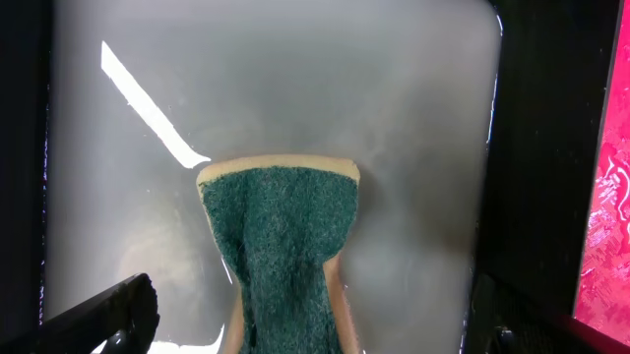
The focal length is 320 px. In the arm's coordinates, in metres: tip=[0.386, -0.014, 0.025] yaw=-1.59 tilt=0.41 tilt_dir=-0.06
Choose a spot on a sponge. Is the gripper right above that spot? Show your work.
Sponge: pixel (279, 198)
Spot straight below the gripper: (312, 276)
Offset right in the picture: about -0.011 m
Offset up in the picture: about 0.027 m
Picture right, in the arm's axes = (cos(yaw), sin(yaw)) = (cos(-1.59), sin(-1.59)) = (-0.019, -1.000)
Picture up, in the arm's axes = (-sin(yaw), cos(yaw)) = (1.000, -0.019)
Move = offset right * picture right + offset up * picture up = -0.011 * (-0.019, -1.000) + 0.027 * (1.000, -0.019) = (0.027, 0.010) m
New position = tip + move = (0.386, -0.014) + (0.027, 0.010) = (0.413, -0.004) m
Length of the move = sqrt(0.027^2 + 0.010^2) = 0.029 m
Lined up (within 0.02 m)? 0.029 >= 0.02, so no
